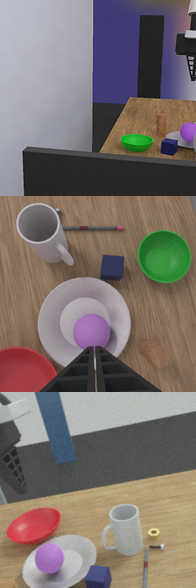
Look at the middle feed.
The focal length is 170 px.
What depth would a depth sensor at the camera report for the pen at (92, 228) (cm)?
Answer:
~36.4cm
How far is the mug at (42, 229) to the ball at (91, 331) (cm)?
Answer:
~22.1cm
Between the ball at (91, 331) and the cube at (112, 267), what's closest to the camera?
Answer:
the ball
